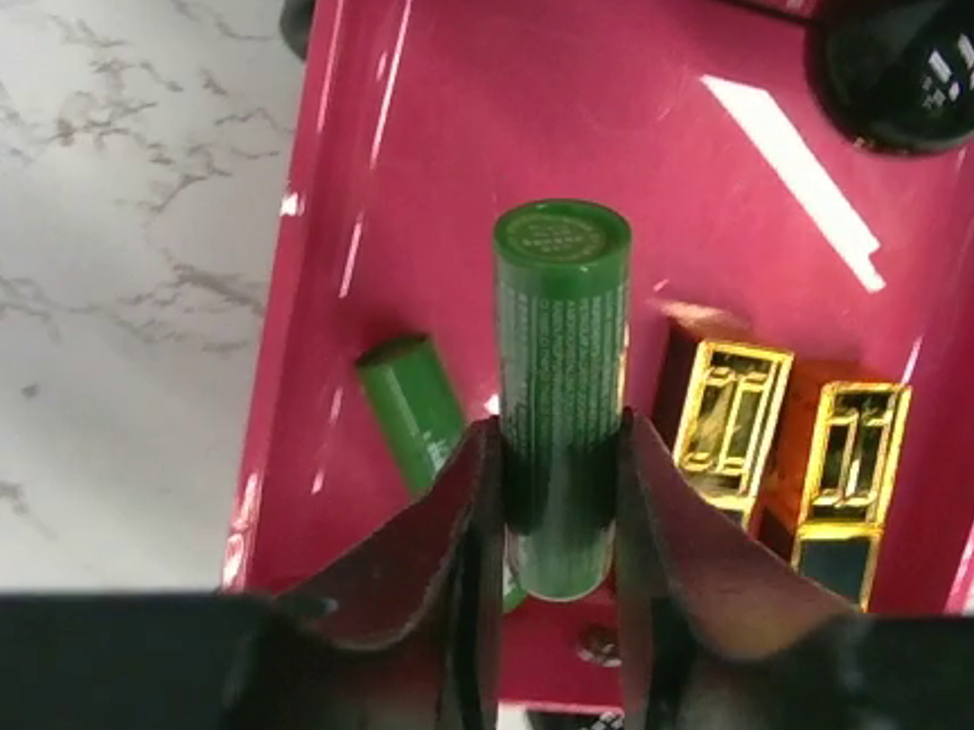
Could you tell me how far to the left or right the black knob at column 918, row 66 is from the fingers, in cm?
right 4.9 cm
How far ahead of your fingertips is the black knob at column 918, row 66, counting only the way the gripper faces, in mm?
about 24 mm
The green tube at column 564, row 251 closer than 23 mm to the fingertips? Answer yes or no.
no
